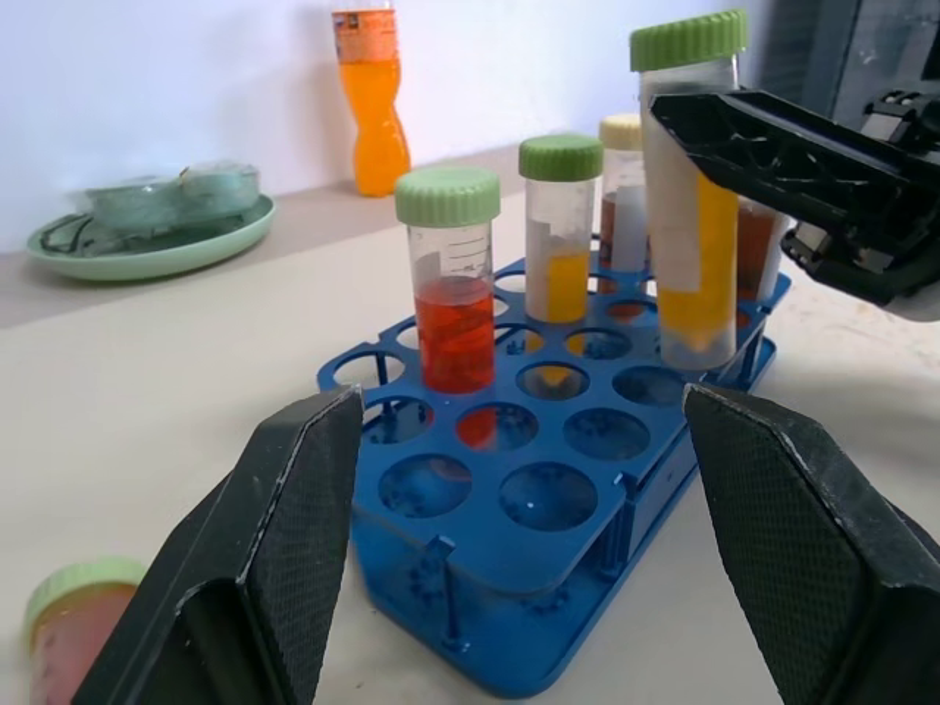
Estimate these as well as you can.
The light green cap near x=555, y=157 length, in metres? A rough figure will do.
About 0.03m, I think.
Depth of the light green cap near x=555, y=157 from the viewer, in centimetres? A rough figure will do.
I'd estimate 22cm.
